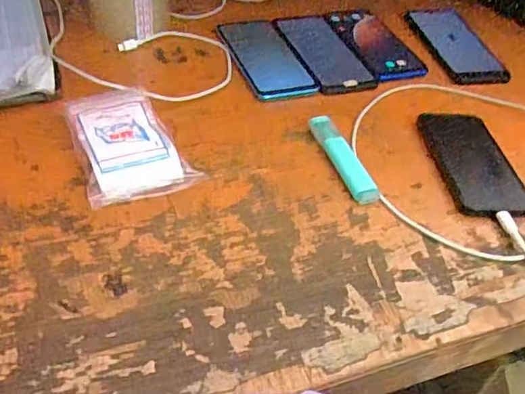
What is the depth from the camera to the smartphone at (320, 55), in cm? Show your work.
Edge pixels: (275, 21), (377, 85)
Physical size parallel to the image plane ≈ 14.9 cm
Size in the image = √((377 - 275)² + (85 - 21)²) = 120 px
Focal length ≈ 530 px
Depth = focal length × physical size / size in the image = 530 × 14.9 / 120 = 65.8 cm
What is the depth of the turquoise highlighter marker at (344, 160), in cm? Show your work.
Edge pixels: (316, 116), (372, 203)
Physical size parallel to the image plane ≈ 9.9 cm
Size in the image = √((372 - 316)² + (203 - 116)²) = 103 px
Depth = focal length × physical size / size in the image = 530 × 9.9 / 103 = 50.9 cm
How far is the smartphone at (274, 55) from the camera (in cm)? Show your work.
Edge pixels: (218, 25), (318, 91)
Physical size parallel to the image plane ≈ 14.5 cm
Size in the image = √((318 - 218)² + (91 - 25)²) = 120 px
Depth = focal length × physical size / size in the image = 530 × 14.5 / 120 = 64.0 cm
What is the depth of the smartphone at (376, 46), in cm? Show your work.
Edge pixels: (325, 16), (427, 73)
Physical size parallel to the image plane ≈ 15.2 cm
Size in the image = √((427 - 325)² + (73 - 16)²) = 117 px
Depth = focal length × physical size / size in the image = 530 × 15.2 / 117 = 68.9 cm
